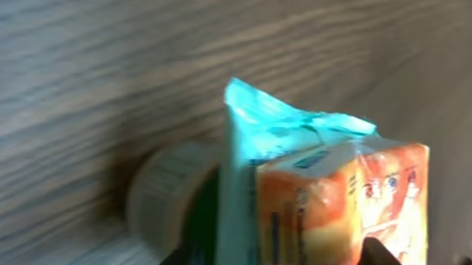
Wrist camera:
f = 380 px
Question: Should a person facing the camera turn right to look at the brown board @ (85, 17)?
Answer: yes

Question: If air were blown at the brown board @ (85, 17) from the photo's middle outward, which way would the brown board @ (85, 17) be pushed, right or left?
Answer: left

